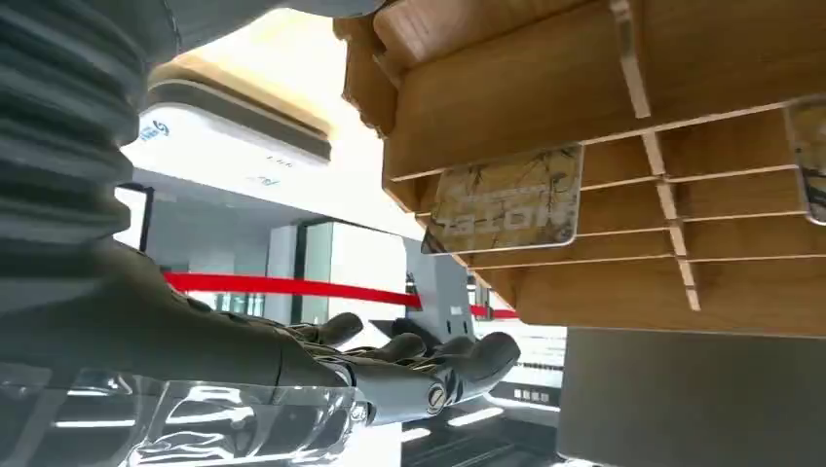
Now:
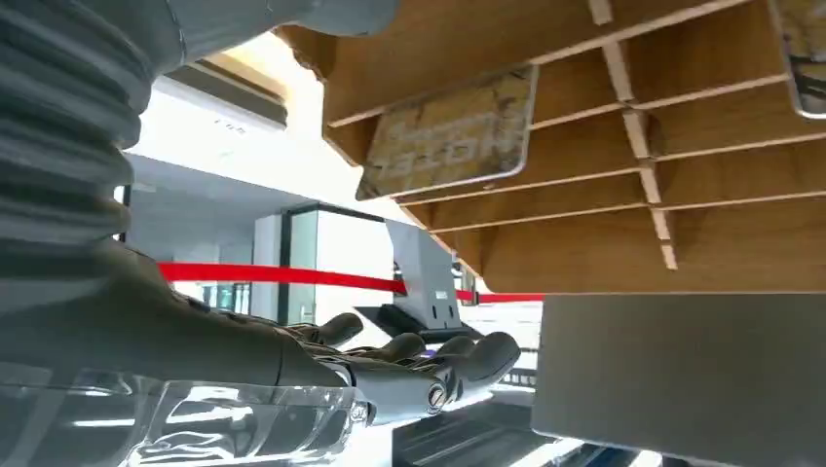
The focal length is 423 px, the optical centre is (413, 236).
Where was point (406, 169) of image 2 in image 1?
[468, 230]
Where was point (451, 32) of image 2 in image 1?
[505, 109]
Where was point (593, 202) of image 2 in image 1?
[624, 251]
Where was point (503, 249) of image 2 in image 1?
[535, 284]
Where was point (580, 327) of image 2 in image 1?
[603, 356]
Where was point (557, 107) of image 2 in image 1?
[598, 176]
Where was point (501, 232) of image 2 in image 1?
[533, 268]
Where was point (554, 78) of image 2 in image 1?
[594, 148]
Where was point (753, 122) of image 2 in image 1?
[771, 194]
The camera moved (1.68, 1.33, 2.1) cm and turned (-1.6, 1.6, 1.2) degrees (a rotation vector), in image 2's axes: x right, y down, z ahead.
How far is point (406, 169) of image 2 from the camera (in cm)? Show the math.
In image 1: (468, 230)
Lens distortion: small
Without the rotation = (468, 230) rotated by (1.6, -1.6, -1.2) degrees = (456, 217)
Disparity in x = 456 − 406 = 50 px
Pixels from centre = 456 − 413 = 43 px
Depth = (focal length × move right − pixels from centre × move ahead) / disparity = (423 × 1.68 − 43 × 2.1) / 50 = (710.64 − 90.3) / 50 = 620.34 / 50 = 12.4 cm
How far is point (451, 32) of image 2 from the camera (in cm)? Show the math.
In image 1: (505, 109)
Lens distortion: small
Without the rotation = (505, 109) rotated by (1.6, -1.6, -1.2) degrees = (491, 95)
Disparity in y = 95 − 32 = 63 px
Pixels from centre = 95 − 236 = -141 px
Depth = (focal length × move down − pixels from centre × move ahead) / disparity = (423 × 1.33 − (-141) × 2.1) / 63 = (562.59 − (-296.1)) / 63 = 858.69 / 63 = 13.6 cm
